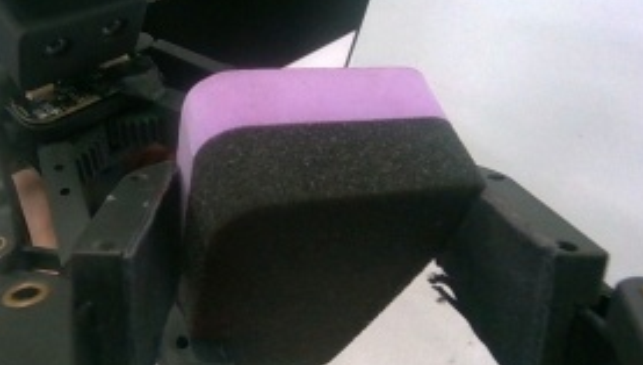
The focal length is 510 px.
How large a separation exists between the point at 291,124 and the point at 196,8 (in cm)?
87.7

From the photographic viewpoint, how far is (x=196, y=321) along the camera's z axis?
0.111 m

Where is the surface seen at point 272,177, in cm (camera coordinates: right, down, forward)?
(-0.8, -0.1, 8.5)

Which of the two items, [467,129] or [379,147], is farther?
[467,129]

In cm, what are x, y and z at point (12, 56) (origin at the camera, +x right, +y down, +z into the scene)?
(-8.7, -3.5, 13.2)

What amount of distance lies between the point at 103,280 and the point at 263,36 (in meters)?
0.929

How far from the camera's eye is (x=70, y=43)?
13.8 cm

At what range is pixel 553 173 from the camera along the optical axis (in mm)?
202

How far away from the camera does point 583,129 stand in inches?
7.66

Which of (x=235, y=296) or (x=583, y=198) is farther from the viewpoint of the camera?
(x=583, y=198)

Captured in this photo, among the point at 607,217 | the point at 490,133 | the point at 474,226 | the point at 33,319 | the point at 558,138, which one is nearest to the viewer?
the point at 33,319

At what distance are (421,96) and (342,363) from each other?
0.160 meters

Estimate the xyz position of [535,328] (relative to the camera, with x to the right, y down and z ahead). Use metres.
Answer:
(0.031, 0.022, 0.079)

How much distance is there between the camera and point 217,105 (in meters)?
0.091

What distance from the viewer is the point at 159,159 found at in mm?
175

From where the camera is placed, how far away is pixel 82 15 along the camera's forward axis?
13.3cm

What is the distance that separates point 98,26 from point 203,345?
0.095 meters

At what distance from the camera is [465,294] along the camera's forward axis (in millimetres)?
93

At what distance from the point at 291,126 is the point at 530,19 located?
0.561ft

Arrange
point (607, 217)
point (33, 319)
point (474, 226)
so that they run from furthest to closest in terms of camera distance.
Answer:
point (607, 217) → point (474, 226) → point (33, 319)

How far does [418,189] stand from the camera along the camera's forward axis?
92 millimetres

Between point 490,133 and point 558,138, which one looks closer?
point 558,138
